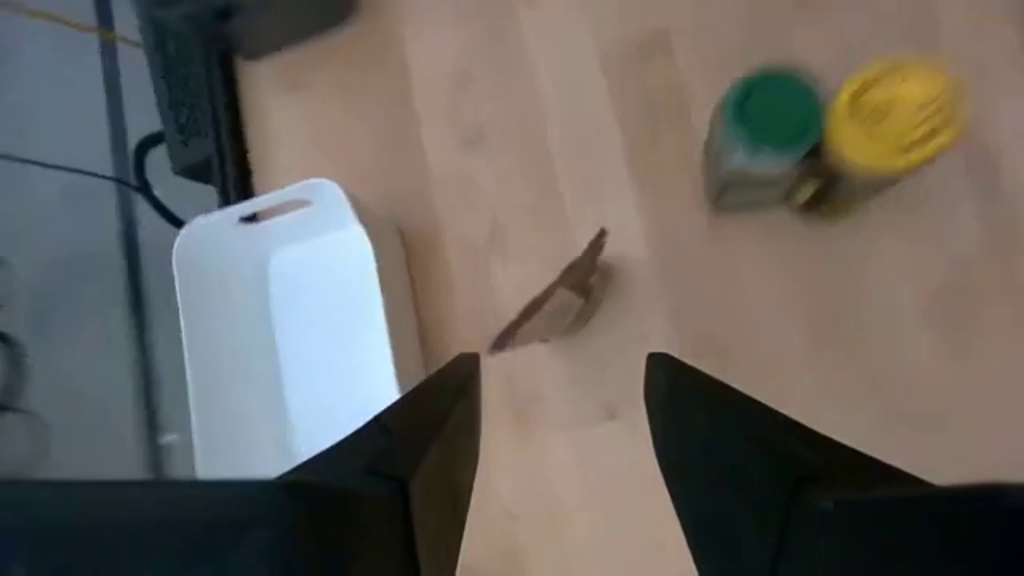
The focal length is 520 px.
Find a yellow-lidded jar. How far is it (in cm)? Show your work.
Position in the image: (893, 120)
Opposite edges: (841, 88), (897, 179)
Apparent span = sqrt((897 - 841)^2 + (179 - 88)^2) = 107 px
Real span: about 4.7 cm
Distance from the camera = focal length * real span / apparent span = 520 * 4.7 / 107 = 22.8 cm
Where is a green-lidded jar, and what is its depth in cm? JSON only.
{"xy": [770, 112], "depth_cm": 23.1}
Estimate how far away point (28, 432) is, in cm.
163.0
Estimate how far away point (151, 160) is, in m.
1.32
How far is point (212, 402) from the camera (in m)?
0.34
